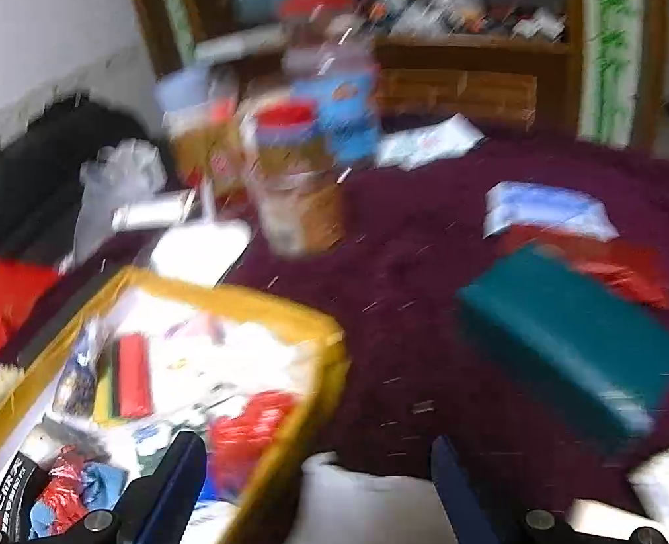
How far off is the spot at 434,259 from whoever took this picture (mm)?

358 mm

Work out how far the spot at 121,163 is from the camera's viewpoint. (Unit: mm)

1028 mm

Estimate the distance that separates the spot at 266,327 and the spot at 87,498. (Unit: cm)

16.8 cm

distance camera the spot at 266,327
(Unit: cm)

26.4 cm

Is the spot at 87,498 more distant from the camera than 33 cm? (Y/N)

N

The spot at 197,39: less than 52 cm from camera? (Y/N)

N

